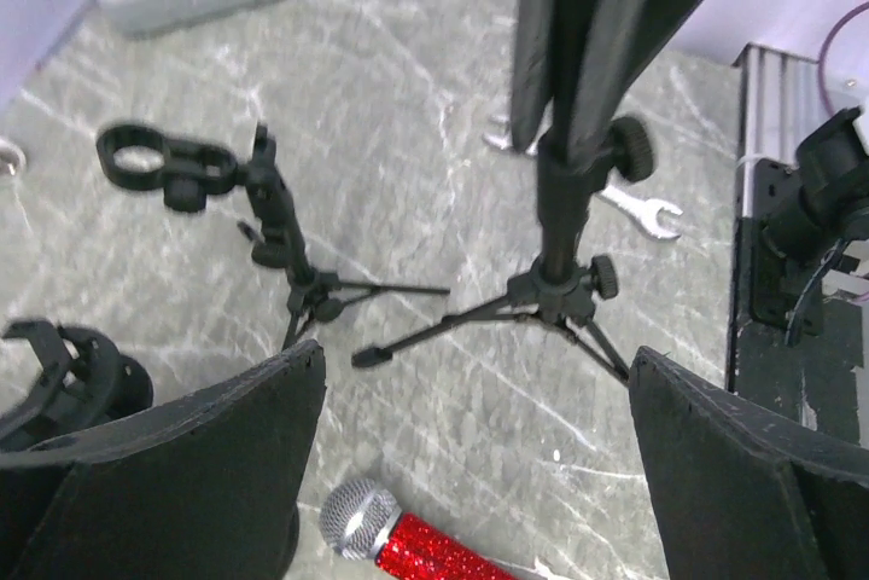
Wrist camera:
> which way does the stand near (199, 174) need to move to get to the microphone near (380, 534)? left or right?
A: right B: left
A
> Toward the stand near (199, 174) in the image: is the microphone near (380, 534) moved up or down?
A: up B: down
A
